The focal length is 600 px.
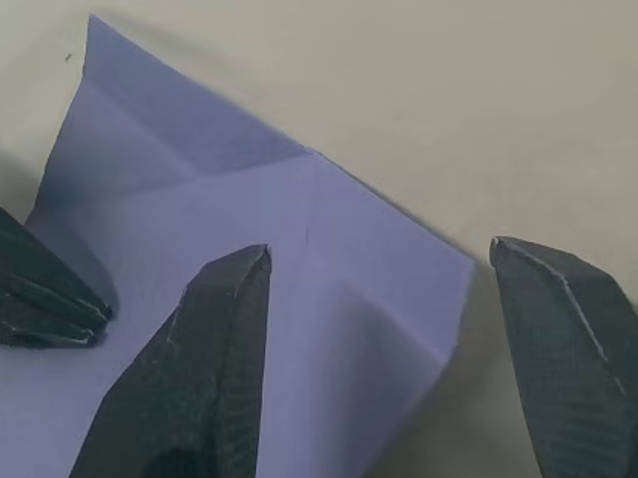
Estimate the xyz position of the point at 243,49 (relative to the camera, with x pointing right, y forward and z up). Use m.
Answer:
(-0.022, 0.170, 0.055)

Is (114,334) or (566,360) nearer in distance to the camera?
(566,360)

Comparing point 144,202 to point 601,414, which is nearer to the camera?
point 601,414

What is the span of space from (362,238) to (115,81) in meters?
0.112

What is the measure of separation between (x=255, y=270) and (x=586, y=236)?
59 millimetres

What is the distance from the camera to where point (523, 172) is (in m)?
0.114

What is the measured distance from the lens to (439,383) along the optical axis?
99mm

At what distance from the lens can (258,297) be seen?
8.7 centimetres

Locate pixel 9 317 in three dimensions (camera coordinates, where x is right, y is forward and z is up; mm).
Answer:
(-71, 140, -18)

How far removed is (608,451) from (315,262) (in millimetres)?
72

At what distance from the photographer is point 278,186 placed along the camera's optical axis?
14.1 cm

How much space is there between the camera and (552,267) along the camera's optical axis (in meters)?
0.078

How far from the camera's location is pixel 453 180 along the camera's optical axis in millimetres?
119

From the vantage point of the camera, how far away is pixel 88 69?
20.2 centimetres

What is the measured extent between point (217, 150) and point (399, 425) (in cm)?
8.8

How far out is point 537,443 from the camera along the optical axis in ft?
0.269

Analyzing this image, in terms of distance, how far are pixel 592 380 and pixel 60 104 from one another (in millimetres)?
190

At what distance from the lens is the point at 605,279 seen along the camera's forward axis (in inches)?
2.93

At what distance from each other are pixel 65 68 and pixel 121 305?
0.106 metres

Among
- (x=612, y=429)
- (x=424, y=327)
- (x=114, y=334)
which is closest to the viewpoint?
(x=612, y=429)

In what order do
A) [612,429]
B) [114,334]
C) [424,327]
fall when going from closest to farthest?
[612,429] < [424,327] < [114,334]

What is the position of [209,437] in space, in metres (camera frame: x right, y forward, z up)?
(-0.011, 0.062, -0.020)

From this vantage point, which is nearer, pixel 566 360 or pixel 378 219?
pixel 566 360
